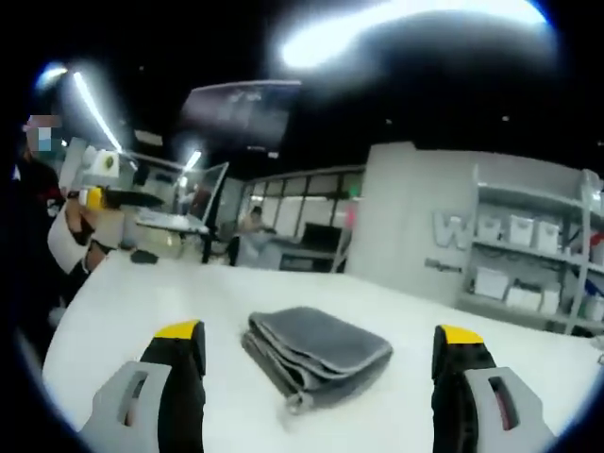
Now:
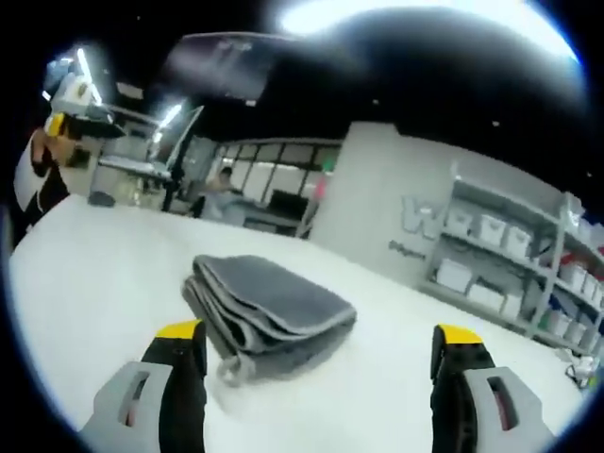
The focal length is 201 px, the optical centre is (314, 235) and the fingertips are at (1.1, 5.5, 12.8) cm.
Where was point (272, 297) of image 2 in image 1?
[320, 344]
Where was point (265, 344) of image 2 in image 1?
[319, 383]
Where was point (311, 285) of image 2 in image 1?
[353, 328]
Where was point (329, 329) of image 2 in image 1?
[370, 364]
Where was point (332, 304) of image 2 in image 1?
[371, 343]
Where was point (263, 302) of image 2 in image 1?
[314, 350]
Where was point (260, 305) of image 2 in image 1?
[312, 353]
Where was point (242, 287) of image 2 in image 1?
[295, 339]
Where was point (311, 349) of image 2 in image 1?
[357, 381]
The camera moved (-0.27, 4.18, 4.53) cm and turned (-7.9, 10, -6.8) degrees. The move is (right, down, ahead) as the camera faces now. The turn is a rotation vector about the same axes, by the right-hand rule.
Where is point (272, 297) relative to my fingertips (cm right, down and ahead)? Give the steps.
In image 1: (320, 344)
Lens distortion: too large to triangulate
Depth by eye: about 20.8 cm
Right of the camera: about -4.7 cm
Down from the camera: about 6.9 cm
From the fingertips = (right, down, depth) - fingertips = (-4.7, 6.9, 20.8) - (1.1, 5.5, 12.8) = (-5.8, 1.4, 8.0) cm
If I closed now, would that point be between the fingertips? no
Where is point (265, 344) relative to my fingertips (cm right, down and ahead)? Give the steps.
In image 1: (319, 383)
Lens distortion: too large to triangulate
Depth by eye: about 14.6 cm
Right of the camera: about -4.1 cm
Down from the camera: about 9.2 cm
From the fingertips = (right, down, depth) - fingertips = (-4.1, 9.2, 14.6) - (1.1, 5.5, 12.8) = (-5.2, 3.7, 1.8) cm
If I closed now, would that point be between the fingertips? no
